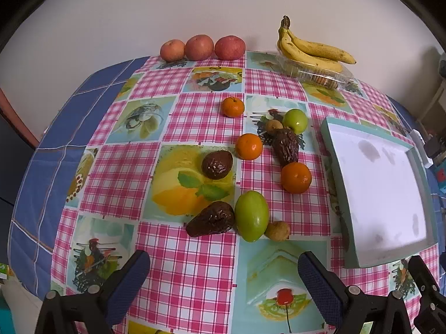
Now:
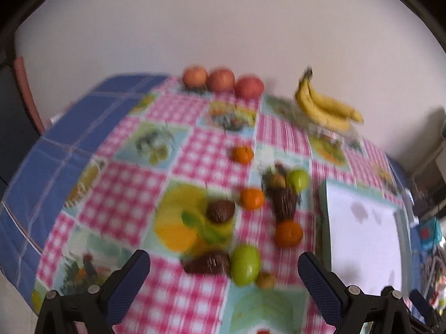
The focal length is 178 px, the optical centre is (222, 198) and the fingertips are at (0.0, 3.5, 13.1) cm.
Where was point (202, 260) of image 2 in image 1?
[203, 217]
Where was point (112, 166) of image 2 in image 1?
[105, 151]
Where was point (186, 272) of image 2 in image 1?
[190, 235]
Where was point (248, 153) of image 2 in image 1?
[238, 105]
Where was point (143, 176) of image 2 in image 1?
[136, 150]
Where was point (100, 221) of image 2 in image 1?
[100, 204]
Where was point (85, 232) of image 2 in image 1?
[88, 219]
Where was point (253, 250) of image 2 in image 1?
[257, 198]
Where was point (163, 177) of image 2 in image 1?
[156, 147]
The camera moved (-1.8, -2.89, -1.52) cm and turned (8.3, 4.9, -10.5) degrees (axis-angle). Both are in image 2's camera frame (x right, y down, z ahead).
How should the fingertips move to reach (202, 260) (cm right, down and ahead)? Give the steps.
Same point in image 1: (203, 217)
Lens distortion: small
Without the rotation = (203, 217) rotated by (-8.3, -4.9, 10.5) degrees = (181, 239)
Parallax in x = 181 − 202 = -21 px
Pixels from centre = 181 − 222 = -41 px
Depth = (focal length × move right − pixels from centre × move ahead) ÷ parallax = (178 × (-1.8) − (-41) × (-1.52)) ÷ (-21) = (-320.4 − 62.32) ÷ (-21) = -382.72 ÷ (-21) = 18.2 cm
Right of the camera ≈ -2.1 cm
Down from the camera ≈ 6.6 cm
Offset = (right, down, depth) − fingertips = (-2.1, 6.6, 18.2) − (0.0, 3.5, 13.1) = (-2.1, 3.1, 5.1) cm
Between the fingers? no
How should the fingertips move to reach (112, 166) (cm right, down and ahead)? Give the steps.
Same point in image 1: (105, 151)
Lens distortion: too large to triangulate
Depth by eye ≈ 26.2 cm
Right of the camera ≈ -19.0 cm
Down from the camera ≈ -5.6 cm
Offset = (right, down, depth) − fingertips = (-19.0, -5.6, 26.2) − (0.0, 3.5, 13.1) = (-19.0, -9.1, 13.1) cm
Between the fingers? no
